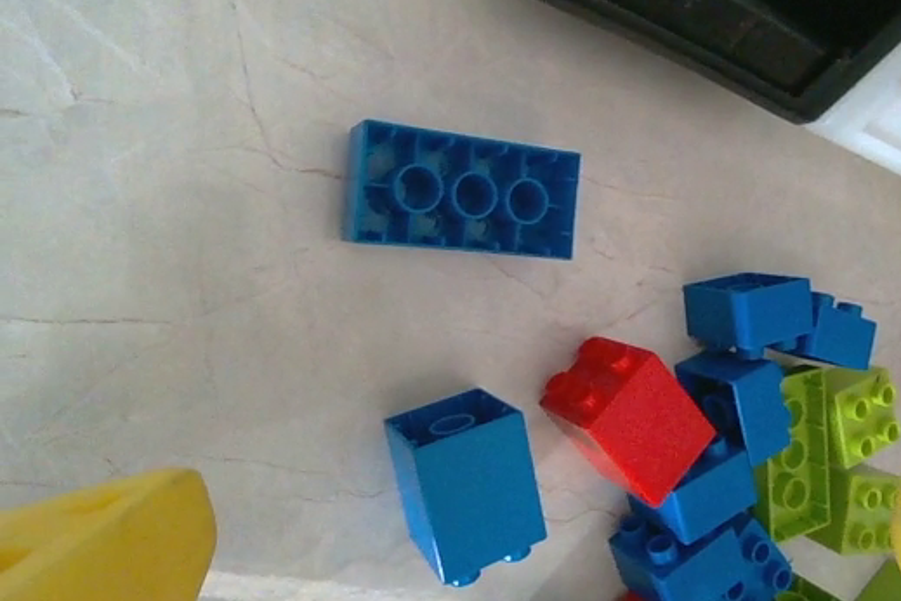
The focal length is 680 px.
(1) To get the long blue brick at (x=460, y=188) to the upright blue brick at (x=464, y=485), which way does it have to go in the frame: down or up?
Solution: down
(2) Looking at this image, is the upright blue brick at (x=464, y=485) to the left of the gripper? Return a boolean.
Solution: true
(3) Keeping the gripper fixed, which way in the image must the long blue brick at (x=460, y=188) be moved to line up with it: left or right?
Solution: right
